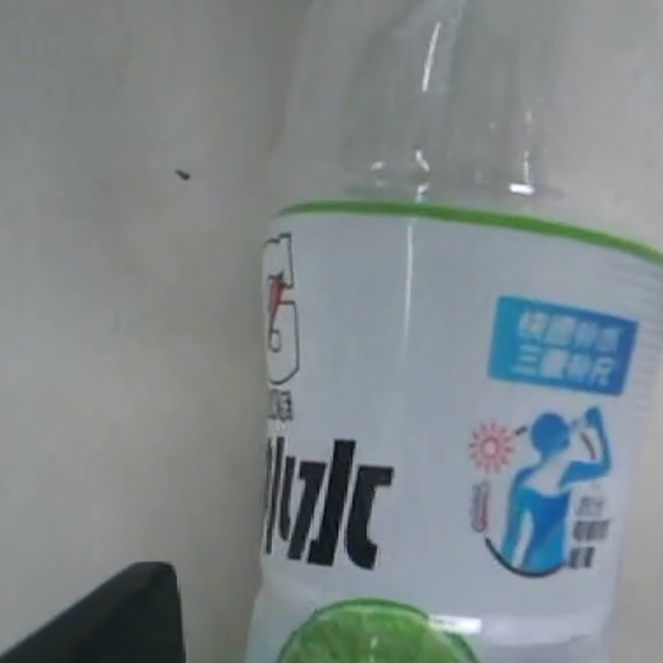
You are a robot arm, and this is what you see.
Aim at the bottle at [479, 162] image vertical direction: Up
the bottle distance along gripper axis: 28 millimeters
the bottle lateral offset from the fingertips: Right by 2 millimeters
